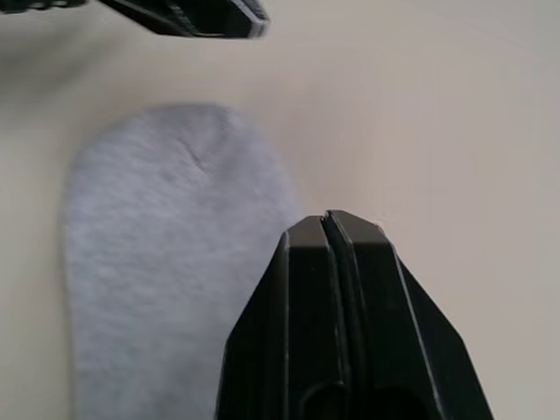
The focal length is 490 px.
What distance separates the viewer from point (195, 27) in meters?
0.148

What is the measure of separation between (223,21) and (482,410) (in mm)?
126

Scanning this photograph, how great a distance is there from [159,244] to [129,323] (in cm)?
3.0

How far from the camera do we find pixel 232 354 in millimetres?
64

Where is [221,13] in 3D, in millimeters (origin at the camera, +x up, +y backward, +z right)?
(58, -142, -17)

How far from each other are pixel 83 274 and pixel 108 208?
28mm

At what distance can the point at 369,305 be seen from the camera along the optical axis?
2.56 inches

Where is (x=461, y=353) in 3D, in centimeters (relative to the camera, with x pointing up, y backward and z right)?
(-1.8, -6.2, 2.3)

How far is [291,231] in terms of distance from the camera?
0.273 feet

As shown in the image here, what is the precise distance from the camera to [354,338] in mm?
62

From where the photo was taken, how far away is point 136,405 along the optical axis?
134 mm

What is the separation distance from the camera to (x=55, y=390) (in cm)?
13.5

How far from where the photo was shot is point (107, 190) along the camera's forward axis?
0.182 m

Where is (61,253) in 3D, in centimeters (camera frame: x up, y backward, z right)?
(-1.4, -16.3, -7.3)

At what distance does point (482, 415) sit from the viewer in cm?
5.6
